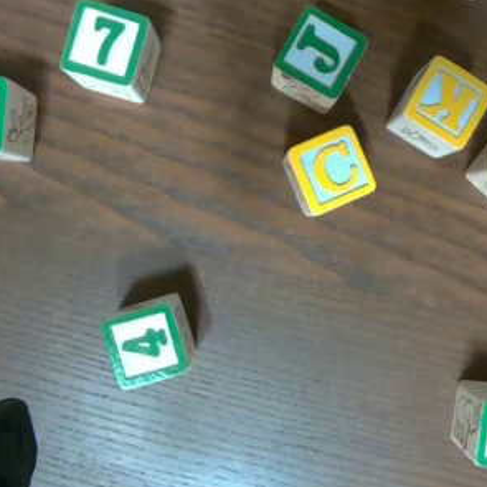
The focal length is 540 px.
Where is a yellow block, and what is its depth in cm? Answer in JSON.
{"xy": [326, 164], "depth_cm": 22.3}
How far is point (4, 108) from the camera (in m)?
0.213
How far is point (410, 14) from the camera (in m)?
0.254
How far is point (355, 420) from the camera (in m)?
0.258
